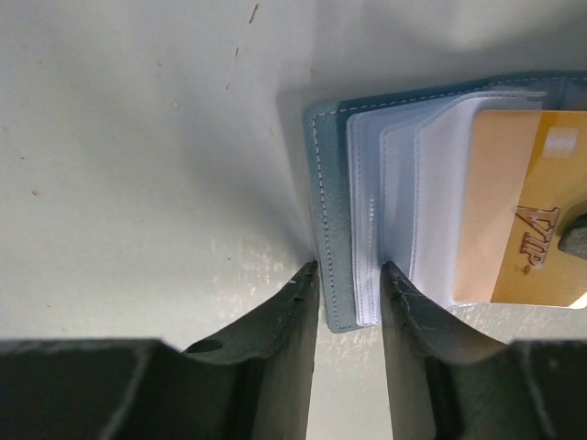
Prompt: To bring the yellow credit card into line with the stationary gripper, toward which side of the picture should it be moved?
Response: left

Prompt: Would advancing the gripper 0.7 centimetres along its pointing direction leave the fingertips short of the point level with the yellow credit card?
Response: yes

